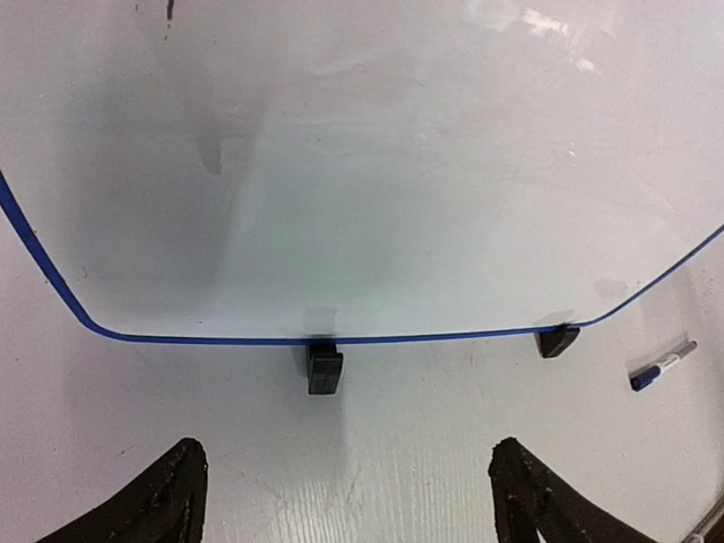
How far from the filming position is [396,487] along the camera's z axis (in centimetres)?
18.0

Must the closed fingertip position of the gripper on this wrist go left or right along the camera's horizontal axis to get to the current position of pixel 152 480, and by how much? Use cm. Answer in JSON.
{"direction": "left", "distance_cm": 4.4}

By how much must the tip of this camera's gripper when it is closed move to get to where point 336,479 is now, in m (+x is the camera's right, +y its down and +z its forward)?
(-0.008, 0.056, 0.080)

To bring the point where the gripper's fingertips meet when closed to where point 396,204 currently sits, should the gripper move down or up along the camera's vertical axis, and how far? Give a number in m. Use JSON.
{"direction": "up", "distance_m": 0.068}

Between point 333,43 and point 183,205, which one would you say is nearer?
point 333,43

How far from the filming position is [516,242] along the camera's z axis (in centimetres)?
12.4

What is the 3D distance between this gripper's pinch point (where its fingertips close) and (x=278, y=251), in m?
0.063

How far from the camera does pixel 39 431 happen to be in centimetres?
13.5

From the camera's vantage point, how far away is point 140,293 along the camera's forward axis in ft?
0.405

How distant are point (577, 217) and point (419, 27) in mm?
90

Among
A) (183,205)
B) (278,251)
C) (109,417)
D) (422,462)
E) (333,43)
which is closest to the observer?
(333,43)

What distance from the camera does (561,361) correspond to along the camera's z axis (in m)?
0.235

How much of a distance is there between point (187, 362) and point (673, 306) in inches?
17.14

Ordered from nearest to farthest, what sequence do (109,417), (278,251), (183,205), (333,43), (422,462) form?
(333,43), (183,205), (278,251), (109,417), (422,462)

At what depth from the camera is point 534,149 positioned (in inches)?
3.47

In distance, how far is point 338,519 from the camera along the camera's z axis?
167 mm

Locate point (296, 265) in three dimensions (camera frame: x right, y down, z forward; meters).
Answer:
(-0.017, 0.000, 0.121)

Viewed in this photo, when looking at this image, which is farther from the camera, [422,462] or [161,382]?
[422,462]

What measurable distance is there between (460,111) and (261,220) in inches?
2.25

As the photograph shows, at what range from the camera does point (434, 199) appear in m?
0.101

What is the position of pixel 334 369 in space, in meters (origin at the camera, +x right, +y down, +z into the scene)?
(-0.008, 0.047, 0.168)

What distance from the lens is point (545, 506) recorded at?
6.2cm

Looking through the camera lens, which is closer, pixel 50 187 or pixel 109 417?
pixel 50 187

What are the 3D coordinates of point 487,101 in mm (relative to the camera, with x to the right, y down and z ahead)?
(29, -35, 74)

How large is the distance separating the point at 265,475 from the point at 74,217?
0.143m

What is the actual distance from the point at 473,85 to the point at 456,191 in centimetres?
3.4

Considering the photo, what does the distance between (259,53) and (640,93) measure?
0.091 meters
